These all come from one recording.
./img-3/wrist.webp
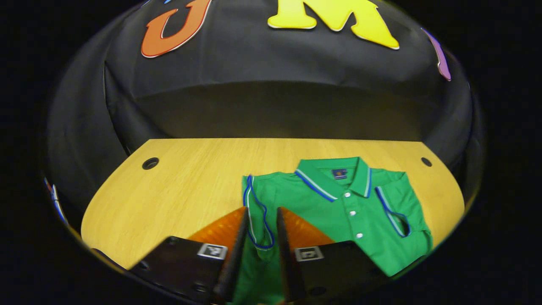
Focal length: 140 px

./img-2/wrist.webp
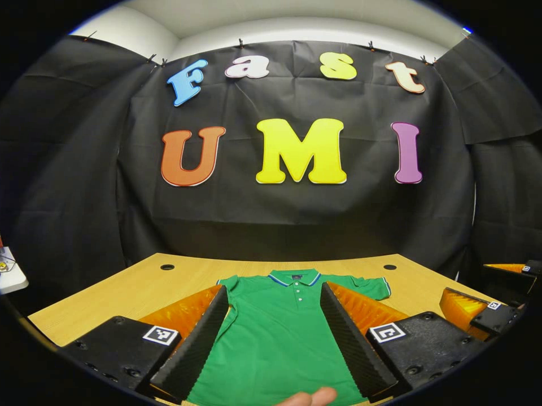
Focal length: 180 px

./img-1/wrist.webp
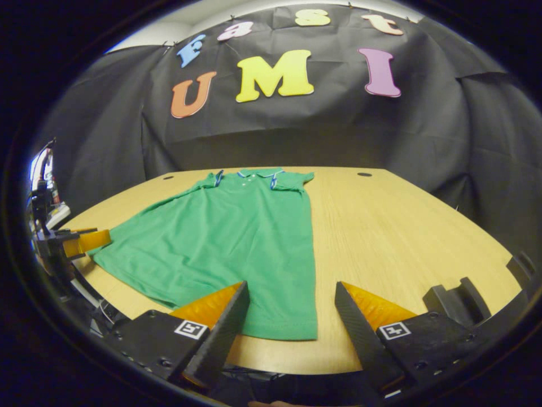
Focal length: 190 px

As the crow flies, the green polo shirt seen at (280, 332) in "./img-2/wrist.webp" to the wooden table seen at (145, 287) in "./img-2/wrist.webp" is 39.9 centimetres.
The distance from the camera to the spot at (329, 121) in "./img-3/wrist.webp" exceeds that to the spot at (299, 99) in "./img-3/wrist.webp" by 4.2 centimetres.
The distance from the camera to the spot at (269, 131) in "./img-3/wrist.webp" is 33.2 centimetres.
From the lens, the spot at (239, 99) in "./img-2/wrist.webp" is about 62.8 centimetres away.
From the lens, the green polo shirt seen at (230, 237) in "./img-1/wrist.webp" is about 26.9 centimetres away.
